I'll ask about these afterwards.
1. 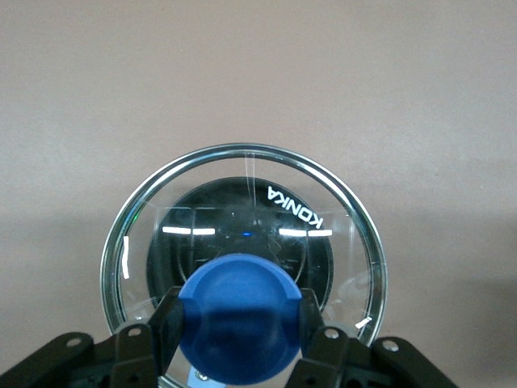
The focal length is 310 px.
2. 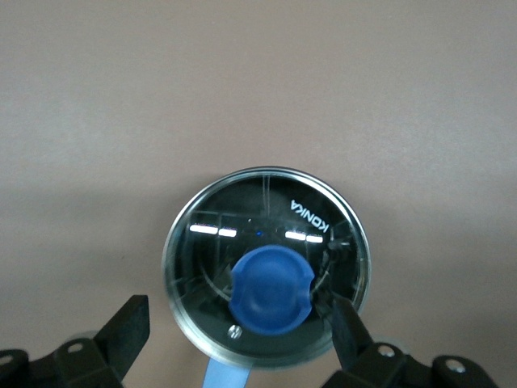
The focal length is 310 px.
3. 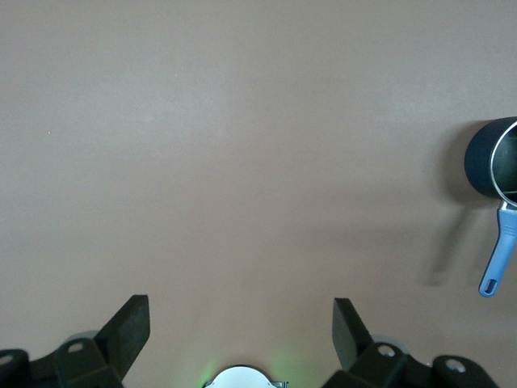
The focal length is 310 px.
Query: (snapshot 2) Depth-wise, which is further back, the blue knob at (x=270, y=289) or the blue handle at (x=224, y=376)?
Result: the blue handle
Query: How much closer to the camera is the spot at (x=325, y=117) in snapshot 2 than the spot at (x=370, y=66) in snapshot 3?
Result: 0.264 m
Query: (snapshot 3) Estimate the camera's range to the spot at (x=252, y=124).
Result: 0.622 m
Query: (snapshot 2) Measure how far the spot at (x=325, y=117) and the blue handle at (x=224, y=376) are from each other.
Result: 0.270 m
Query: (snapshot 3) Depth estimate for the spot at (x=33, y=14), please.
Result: 0.596 m
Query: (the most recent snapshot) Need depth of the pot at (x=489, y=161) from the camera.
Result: 0.540 m
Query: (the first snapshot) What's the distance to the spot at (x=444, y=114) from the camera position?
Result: 0.372 m
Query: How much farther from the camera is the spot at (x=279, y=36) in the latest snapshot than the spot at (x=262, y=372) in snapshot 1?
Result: 0.453 m
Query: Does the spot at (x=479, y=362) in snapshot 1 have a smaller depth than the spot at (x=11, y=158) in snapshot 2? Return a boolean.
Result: false
